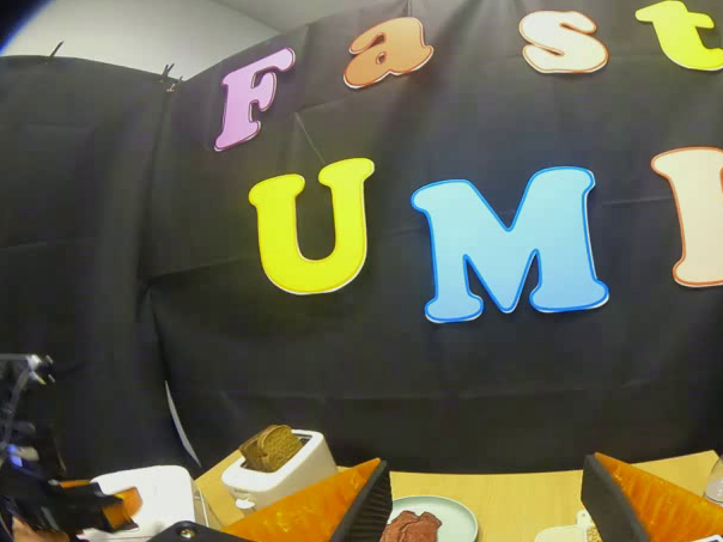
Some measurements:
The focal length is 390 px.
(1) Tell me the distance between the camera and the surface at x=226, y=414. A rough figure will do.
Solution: 960 mm
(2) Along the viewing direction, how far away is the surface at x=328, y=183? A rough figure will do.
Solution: 848 mm
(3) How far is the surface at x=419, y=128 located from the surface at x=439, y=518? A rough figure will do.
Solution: 857 mm
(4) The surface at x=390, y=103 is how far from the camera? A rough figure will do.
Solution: 804 mm
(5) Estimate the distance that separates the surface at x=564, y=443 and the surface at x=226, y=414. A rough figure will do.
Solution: 857 mm
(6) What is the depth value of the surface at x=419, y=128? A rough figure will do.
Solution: 771 mm
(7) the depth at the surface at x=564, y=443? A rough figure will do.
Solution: 602 mm
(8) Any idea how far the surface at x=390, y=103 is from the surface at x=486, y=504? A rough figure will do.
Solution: 949 mm
